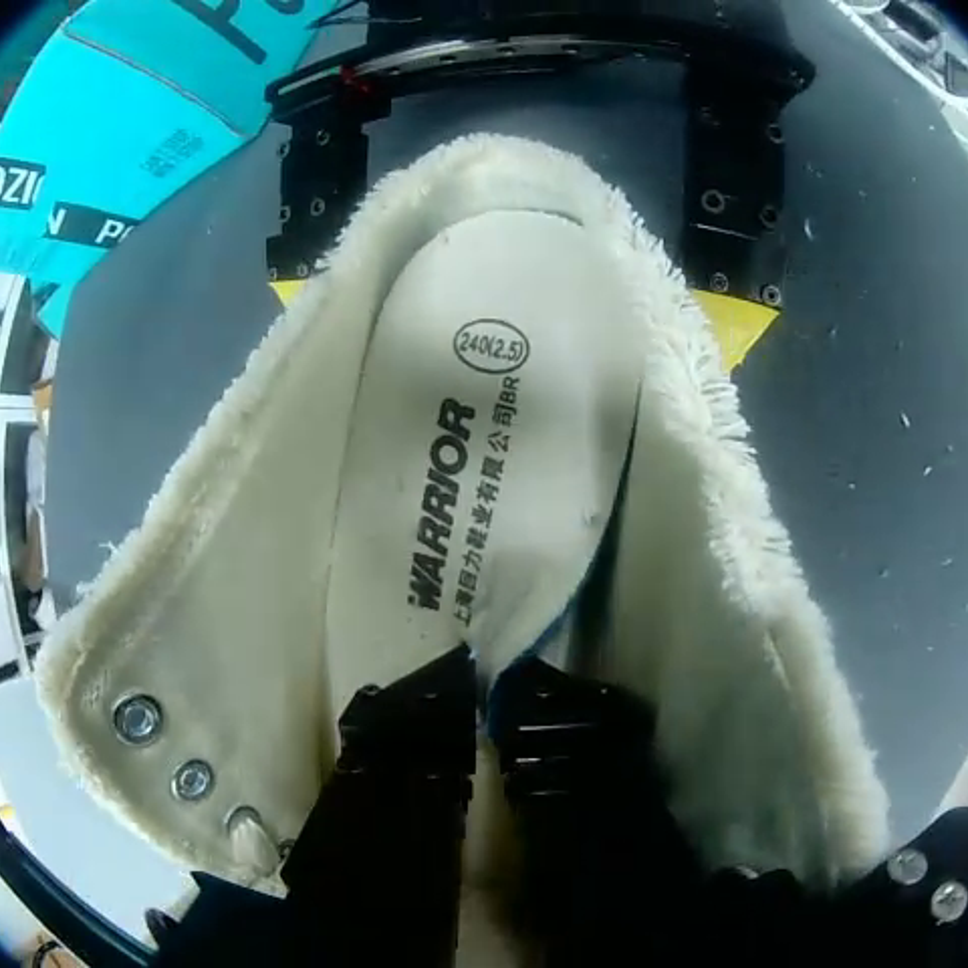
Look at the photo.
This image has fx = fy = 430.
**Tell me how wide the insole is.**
~6.0 cm

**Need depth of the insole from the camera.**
~8.8 cm

